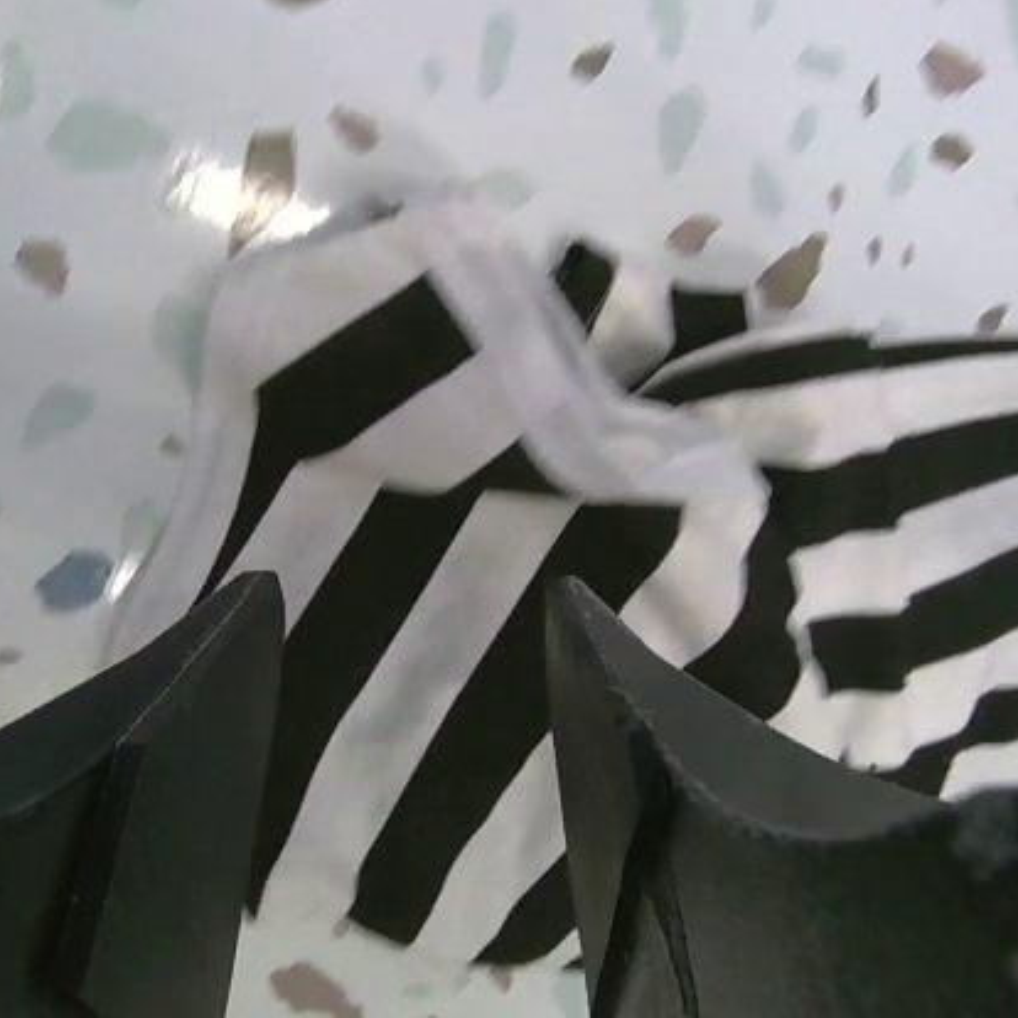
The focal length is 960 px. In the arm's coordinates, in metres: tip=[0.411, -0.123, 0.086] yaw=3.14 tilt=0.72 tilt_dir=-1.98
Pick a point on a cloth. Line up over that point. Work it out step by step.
Cloth: pixel (943, 556)
Spot straight below the gripper: (328, 502)
Gap right in the image ≈ 0.163 m
Gap up in the image ≈ -0.026 m
Image right, in the arm's axes = (cos(yaw), sin(yaw)) = (cos(3.14), sin(3.14)) = (-1.000, 0.002)
Image up, in the arm's axes = (-sin(yaw), cos(yaw)) = (-0.002, -1.000)
Move = gap right * image right + gap up * image up = 0.163 * (-1.000, 0.002) + (-0.026) * (-0.002, -1.000) = (-0.163, 0.026) m
Goal = tip + move = (0.411, -0.123) + (-0.163, 0.026) = (0.248, -0.097) m
Distance to move = sqrt((-0.163)^2 + 0.026^2) = 0.165 m
Lined up already (within 0.02 m)? 0.165 >= 0.02, so no
